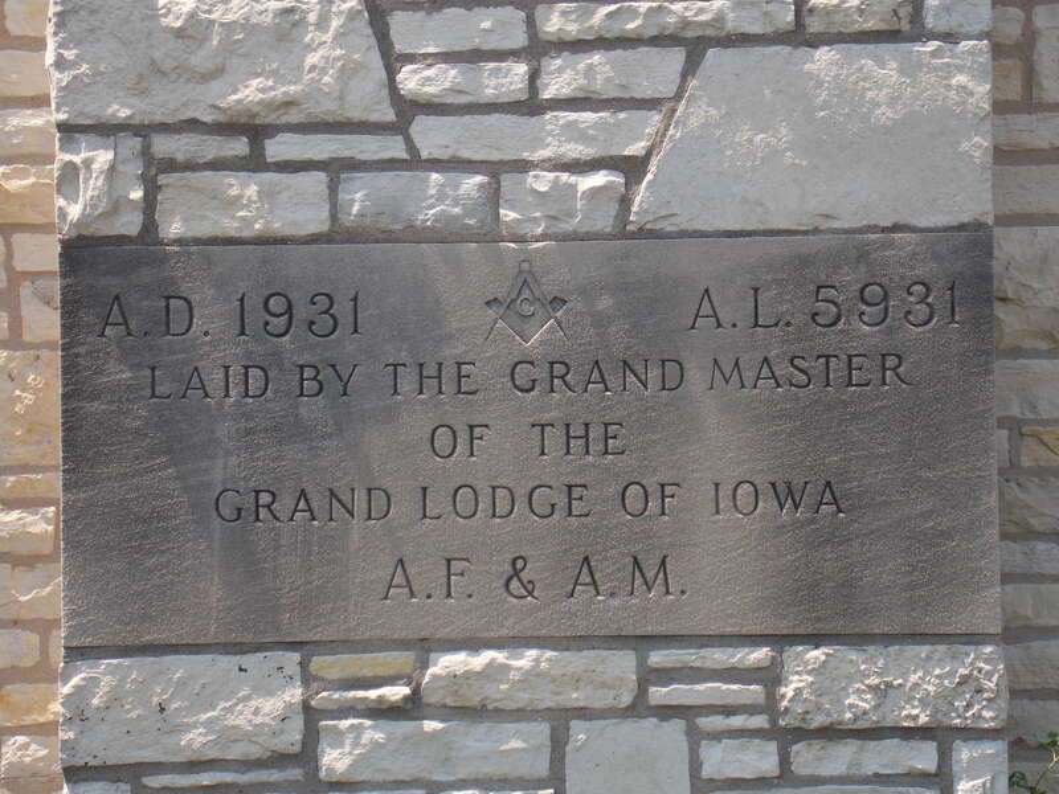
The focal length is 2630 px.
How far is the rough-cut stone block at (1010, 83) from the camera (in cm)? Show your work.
Endpoints: (1009, 58), (1009, 101)
Actual size: about 5.4 cm
Size in the image = 101 - 58 = 43 px
Distance = focal length * actual size / size in the image = 2630 * 5.4 / 43 = 330.3 cm
